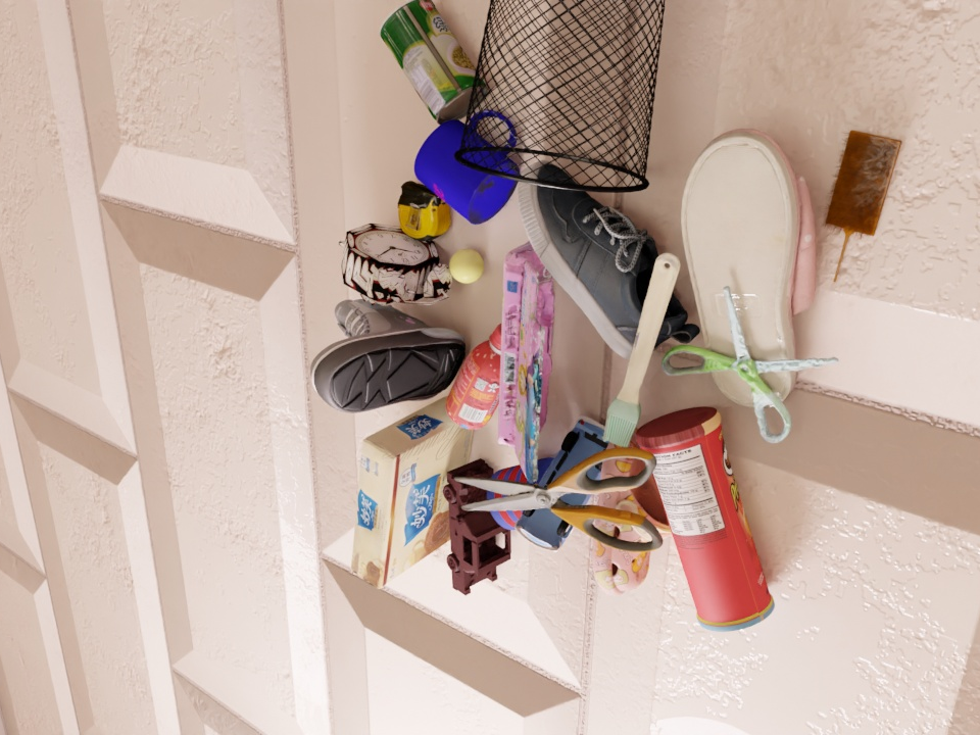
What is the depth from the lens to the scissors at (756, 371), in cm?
87.6
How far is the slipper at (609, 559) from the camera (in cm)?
101.1
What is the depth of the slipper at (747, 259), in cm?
85.8
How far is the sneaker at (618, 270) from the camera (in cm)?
93.0
